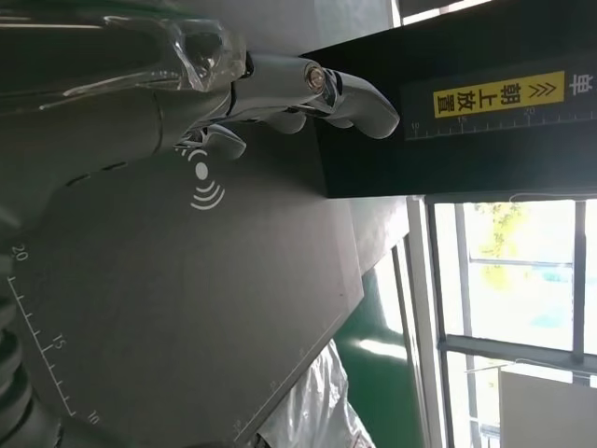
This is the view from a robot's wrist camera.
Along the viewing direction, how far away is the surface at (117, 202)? around 20.9 cm
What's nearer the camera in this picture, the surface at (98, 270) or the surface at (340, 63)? the surface at (98, 270)
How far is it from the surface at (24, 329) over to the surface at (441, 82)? around 30.7 cm
